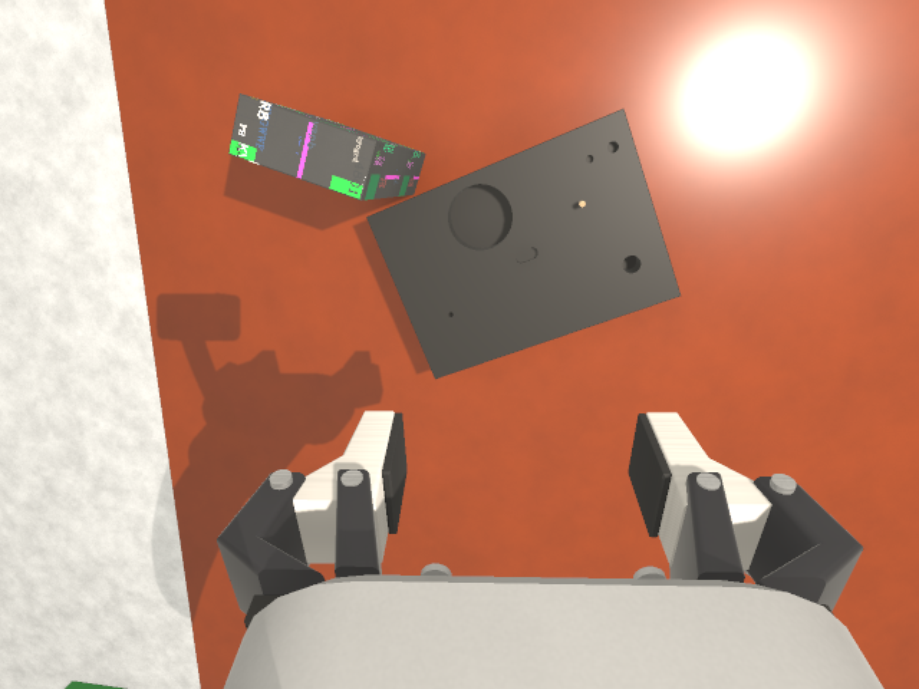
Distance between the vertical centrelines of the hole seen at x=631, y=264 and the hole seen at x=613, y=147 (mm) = 87
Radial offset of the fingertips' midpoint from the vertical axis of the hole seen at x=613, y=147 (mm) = 106
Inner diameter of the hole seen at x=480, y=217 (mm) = 50
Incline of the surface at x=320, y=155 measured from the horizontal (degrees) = 0
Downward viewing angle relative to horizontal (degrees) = 72
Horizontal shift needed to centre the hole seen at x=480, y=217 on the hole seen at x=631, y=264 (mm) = 121
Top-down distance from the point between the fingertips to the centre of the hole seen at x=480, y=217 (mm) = 55
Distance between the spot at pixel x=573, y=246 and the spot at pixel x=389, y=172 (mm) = 149
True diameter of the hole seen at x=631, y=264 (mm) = 14
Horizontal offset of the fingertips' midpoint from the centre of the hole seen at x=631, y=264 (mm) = 77
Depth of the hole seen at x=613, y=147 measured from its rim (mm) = 7
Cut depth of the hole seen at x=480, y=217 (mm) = 17
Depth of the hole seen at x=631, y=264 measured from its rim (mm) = 20
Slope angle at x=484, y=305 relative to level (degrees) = 0
